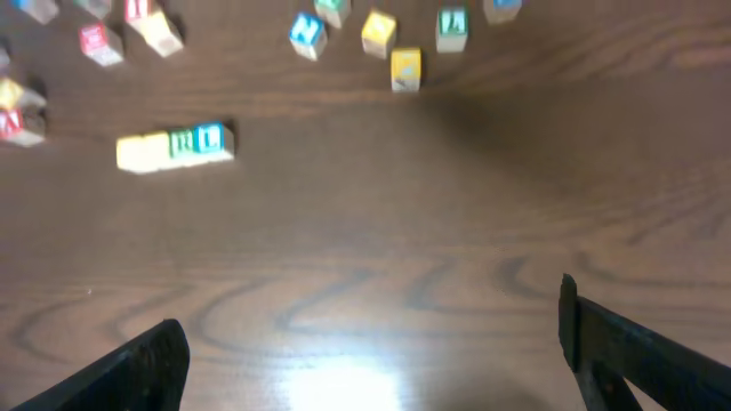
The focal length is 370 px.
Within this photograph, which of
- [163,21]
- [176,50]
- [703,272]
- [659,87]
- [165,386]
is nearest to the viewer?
[165,386]

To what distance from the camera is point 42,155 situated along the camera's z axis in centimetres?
44.4

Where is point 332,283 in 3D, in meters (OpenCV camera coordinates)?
(-0.030, 0.084, 0.389)

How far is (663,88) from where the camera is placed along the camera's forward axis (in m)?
0.388

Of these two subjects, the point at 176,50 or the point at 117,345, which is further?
the point at 176,50

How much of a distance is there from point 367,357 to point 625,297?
0.262 m

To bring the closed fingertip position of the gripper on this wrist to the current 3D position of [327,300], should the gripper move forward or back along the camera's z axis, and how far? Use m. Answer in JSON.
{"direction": "forward", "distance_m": 0.293}

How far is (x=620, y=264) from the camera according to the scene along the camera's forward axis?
0.365 meters

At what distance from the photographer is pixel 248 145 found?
42.1cm

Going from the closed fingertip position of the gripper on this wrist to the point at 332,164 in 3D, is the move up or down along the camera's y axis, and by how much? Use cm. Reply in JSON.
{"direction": "up", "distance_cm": 7.7}

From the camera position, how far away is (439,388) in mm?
365

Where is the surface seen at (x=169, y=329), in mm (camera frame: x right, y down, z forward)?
(-46, 30, 89)

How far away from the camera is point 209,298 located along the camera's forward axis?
400mm

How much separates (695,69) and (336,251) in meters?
0.425

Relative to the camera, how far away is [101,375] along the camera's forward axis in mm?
68

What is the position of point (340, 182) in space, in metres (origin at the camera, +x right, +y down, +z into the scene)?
(-0.023, -0.024, 0.404)

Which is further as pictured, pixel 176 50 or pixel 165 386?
pixel 176 50

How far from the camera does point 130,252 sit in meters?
0.415

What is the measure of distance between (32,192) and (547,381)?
1.997ft

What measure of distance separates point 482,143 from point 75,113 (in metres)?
0.483

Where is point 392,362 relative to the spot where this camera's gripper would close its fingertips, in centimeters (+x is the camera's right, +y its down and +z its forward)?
(3.1, 12.5, 27.8)

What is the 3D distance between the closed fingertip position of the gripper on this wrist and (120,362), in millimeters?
53

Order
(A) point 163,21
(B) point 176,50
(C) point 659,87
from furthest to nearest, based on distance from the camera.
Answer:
(B) point 176,50 > (A) point 163,21 > (C) point 659,87

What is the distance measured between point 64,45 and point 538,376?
66.9cm

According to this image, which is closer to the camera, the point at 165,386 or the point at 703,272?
the point at 165,386

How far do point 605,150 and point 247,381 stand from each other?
0.445 m

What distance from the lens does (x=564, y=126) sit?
15.40 inches
